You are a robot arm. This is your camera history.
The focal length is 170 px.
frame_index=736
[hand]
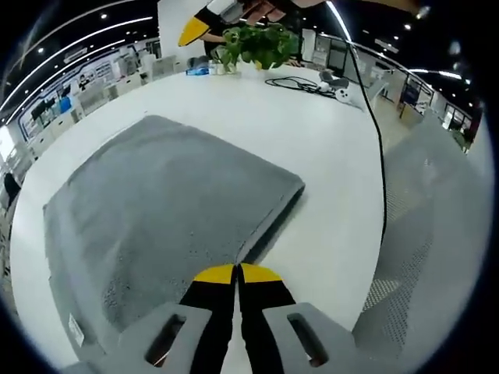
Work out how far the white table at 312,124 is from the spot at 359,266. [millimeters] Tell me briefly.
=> Estimated: 299 mm.
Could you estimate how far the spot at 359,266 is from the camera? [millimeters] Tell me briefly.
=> 131 mm or so.
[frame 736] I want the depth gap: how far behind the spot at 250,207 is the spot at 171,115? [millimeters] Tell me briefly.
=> Roughly 183 mm.
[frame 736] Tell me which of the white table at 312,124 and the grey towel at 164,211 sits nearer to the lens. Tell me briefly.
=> Should be the grey towel.
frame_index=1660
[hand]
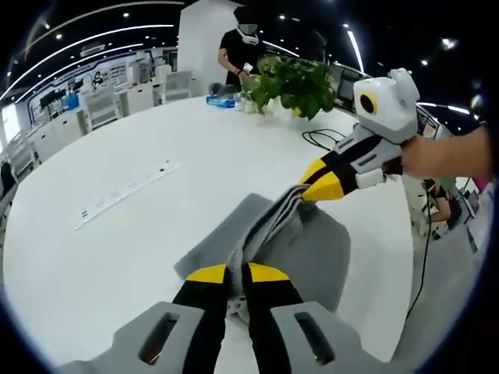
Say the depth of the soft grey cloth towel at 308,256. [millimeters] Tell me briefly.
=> 195 mm from the camera.
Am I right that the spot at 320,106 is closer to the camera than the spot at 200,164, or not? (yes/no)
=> No.
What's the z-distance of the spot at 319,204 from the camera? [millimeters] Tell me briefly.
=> Estimated at 307 mm.
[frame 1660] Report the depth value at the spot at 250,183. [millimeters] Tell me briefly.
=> 328 mm from the camera.
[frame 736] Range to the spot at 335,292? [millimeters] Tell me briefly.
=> Roughly 117 mm from the viewpoint.
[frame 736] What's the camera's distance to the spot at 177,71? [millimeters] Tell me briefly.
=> 2077 mm from the camera.
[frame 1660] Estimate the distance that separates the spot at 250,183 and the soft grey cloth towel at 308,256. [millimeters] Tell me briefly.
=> About 182 mm.
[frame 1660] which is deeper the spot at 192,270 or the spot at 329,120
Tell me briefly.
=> The spot at 329,120 is more distant.
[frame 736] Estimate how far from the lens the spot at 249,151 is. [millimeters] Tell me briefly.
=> About 250 mm from the camera.
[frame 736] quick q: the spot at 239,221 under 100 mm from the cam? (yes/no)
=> No.
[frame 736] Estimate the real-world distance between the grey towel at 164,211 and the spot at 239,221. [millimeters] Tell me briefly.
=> approx 83 mm
